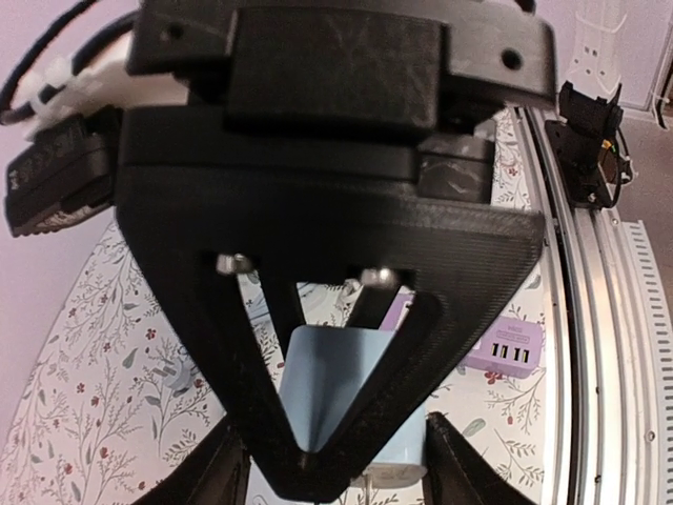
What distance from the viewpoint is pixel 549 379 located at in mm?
296

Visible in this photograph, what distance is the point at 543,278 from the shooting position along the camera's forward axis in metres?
0.363

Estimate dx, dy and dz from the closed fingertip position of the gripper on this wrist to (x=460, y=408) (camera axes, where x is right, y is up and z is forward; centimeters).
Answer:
(12.0, -10.1, 21.1)

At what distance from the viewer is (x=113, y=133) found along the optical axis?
0.263 feet

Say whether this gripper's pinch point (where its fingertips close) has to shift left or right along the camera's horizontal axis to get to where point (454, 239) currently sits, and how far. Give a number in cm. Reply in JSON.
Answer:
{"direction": "right", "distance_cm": 1.7}

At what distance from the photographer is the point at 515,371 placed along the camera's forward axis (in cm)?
29.7

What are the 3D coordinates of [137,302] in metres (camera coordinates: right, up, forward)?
(-0.282, -0.080, 0.462)

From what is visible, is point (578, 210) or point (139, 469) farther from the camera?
point (578, 210)

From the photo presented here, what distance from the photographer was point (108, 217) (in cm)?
58.7

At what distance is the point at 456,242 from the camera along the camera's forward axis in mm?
49

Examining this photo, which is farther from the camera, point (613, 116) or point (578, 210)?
point (578, 210)

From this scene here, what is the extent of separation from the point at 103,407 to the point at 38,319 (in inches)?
8.50

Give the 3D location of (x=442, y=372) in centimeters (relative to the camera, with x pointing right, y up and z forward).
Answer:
(1.9, -2.2, 5.9)

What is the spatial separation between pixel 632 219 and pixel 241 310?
531 millimetres

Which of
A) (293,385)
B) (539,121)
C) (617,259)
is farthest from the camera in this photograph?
(539,121)

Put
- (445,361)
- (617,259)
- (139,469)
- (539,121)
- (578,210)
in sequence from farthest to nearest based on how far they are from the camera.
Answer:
(539,121), (578,210), (617,259), (139,469), (445,361)

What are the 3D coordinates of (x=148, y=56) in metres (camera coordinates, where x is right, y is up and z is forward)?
(-0.026, 0.027, 0.041)

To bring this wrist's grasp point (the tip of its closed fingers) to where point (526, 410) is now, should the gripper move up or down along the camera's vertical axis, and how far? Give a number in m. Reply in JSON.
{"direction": "down", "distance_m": 0.104}

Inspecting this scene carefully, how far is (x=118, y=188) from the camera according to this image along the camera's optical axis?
0.049m

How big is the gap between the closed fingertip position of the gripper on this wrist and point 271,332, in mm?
313

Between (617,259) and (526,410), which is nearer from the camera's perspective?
(526,410)

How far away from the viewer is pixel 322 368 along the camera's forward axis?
9.5cm

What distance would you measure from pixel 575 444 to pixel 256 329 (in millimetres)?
366

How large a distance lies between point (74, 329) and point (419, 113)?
1.985 feet

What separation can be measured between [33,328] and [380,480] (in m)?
0.608

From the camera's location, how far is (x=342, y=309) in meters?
0.395

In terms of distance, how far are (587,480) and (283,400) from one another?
0.333m
